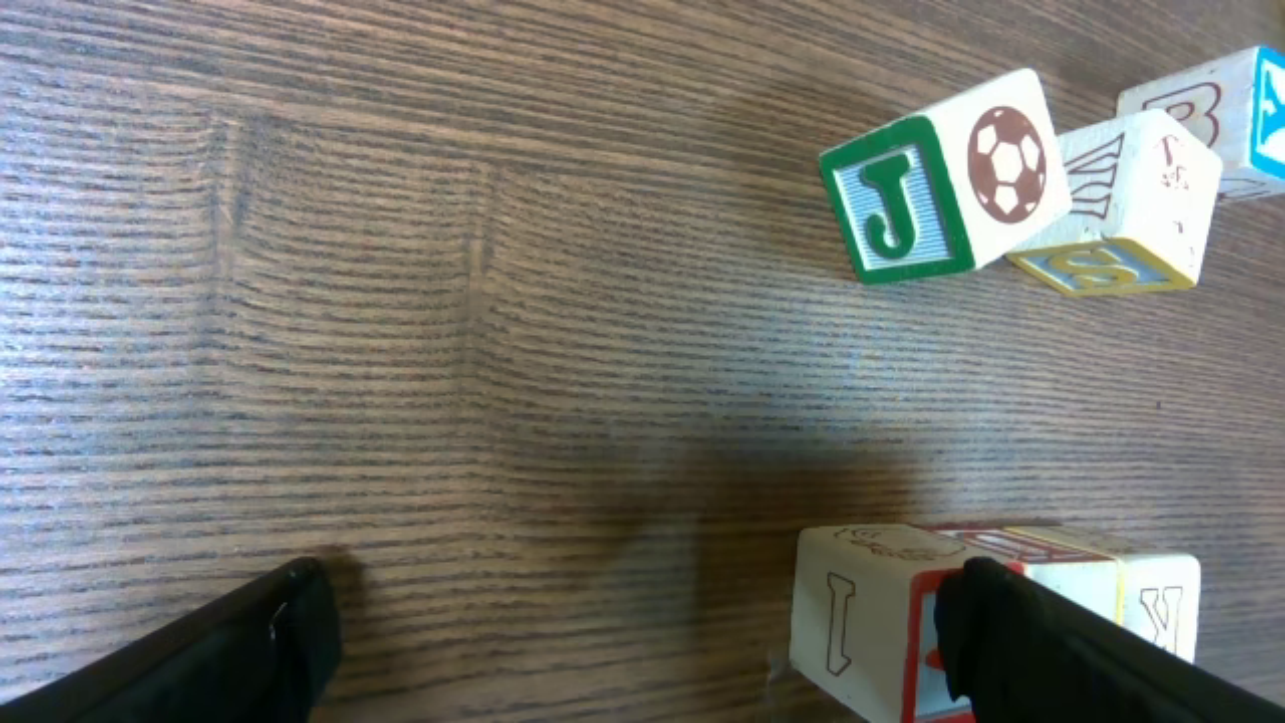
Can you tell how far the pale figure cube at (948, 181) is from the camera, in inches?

4.4in.

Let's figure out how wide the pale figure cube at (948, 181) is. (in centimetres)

2.9cm.

